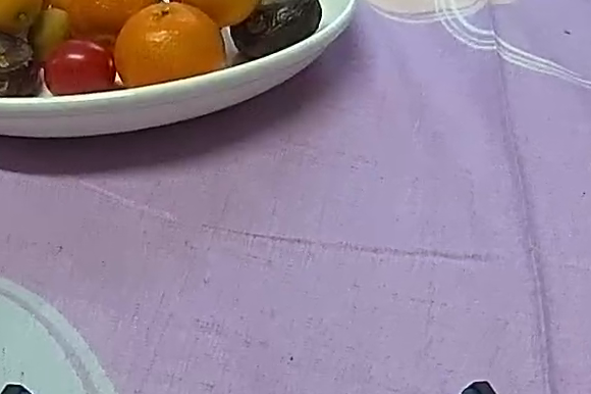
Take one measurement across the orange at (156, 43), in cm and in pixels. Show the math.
Actual size ~ 4.3 cm
Edges: (114, 52), (219, 30)
Size in the image = sqrt((219 - 114)**2 + (52 - 30)**2) = 107 px
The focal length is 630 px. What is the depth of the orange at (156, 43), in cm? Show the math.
Distance = focal length * actual size / size in the image = 630 * 4.3 / 107 = 25.3 cm
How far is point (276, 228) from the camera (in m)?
0.221
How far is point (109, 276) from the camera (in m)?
0.202
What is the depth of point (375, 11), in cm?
34.6
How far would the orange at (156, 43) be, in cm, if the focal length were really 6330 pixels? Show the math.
Distance = focal length * actual size / size in the image = 6330 * 4.3 / 107 = 254.4 cm
